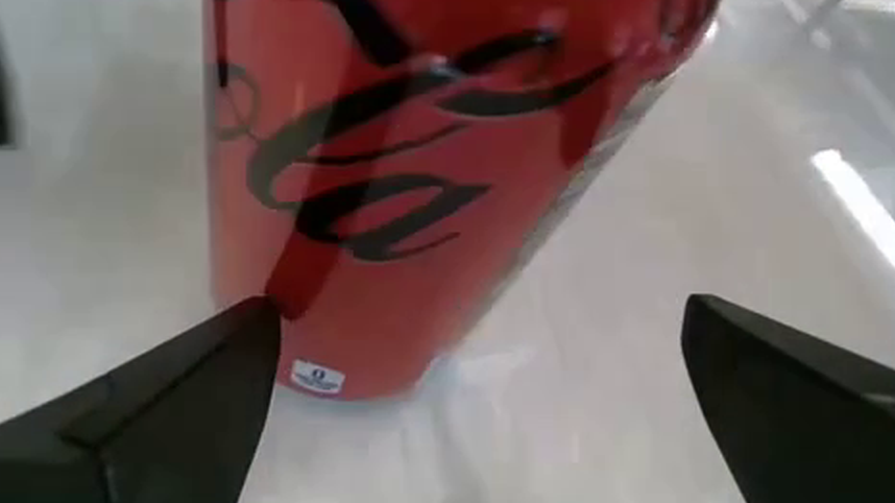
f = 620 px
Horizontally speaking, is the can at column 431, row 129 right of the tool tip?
nope
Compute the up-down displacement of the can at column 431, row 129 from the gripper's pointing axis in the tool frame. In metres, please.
up: 0.041m
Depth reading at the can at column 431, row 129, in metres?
0.073m
